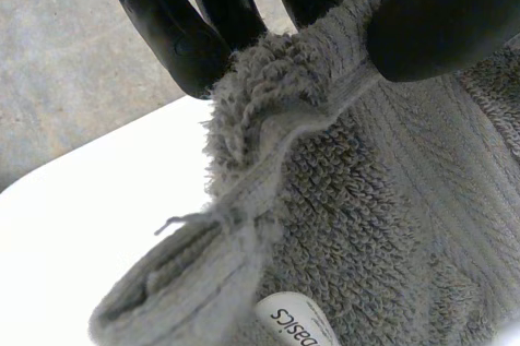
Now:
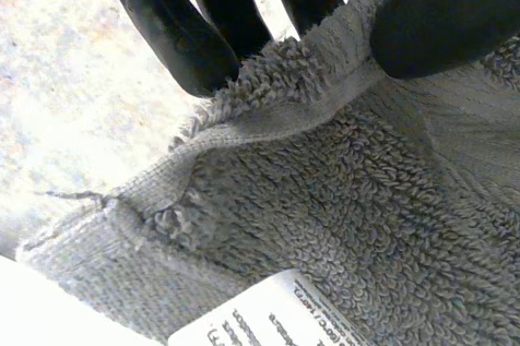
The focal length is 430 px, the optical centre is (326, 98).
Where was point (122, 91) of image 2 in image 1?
[113, 40]
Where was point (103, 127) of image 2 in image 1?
[82, 62]
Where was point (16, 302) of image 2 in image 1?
out of view
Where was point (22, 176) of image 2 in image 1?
out of view
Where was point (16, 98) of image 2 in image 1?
[22, 8]
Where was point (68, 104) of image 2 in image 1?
[62, 31]
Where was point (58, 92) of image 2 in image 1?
[59, 18]
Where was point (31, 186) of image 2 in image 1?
out of view
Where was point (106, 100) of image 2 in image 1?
[96, 42]
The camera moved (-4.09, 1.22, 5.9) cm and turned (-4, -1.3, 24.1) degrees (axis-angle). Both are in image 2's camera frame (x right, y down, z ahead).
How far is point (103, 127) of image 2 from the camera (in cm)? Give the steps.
In image 1: (82, 62)
Lens distortion: small
Without the rotation = (82, 62) rotated by (4, 1.3, -24.1) degrees = (95, 133)
Shift in x = 95 - 103 = -8 px, too small to triangulate
Estimated depth ≈ 49.6 cm
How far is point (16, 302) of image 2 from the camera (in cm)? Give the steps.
In image 1: out of view, so can't triangulate
Estimated depth ≈ 42.7 cm
